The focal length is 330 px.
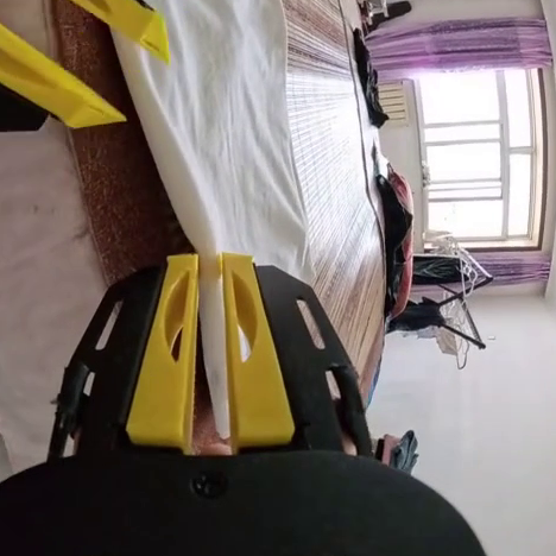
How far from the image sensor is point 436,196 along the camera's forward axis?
4.64 meters

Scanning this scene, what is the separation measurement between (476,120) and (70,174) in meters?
5.18

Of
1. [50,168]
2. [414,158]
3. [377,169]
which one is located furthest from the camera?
[414,158]

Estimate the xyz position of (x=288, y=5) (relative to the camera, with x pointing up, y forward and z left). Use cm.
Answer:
(55.0, 54.5, -4.4)

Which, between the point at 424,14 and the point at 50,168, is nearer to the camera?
the point at 50,168

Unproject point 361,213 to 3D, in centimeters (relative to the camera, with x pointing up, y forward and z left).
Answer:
(22.4, 118.3, -30.5)

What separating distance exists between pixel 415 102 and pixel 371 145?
11.129 feet

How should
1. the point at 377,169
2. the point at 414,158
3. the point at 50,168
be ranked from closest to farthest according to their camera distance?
the point at 50,168, the point at 377,169, the point at 414,158

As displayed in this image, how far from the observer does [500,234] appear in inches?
177.27

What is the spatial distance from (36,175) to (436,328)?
387.0 cm

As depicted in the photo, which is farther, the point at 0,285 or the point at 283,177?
the point at 283,177

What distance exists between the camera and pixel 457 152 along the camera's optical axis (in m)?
4.25

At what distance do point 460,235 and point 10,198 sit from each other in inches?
215.01

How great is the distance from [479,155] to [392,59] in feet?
5.87

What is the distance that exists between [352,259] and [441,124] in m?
4.29

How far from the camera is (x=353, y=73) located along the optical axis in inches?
47.22

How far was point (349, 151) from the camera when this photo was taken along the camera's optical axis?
1048 millimetres

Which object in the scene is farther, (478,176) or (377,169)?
(478,176)

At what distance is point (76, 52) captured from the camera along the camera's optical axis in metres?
0.17

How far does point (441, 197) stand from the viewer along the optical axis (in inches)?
181.75

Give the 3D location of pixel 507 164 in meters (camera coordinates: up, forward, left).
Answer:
(1.425, 4.042, -3.332)

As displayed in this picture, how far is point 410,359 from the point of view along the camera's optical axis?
12.387 ft

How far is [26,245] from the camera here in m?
0.19
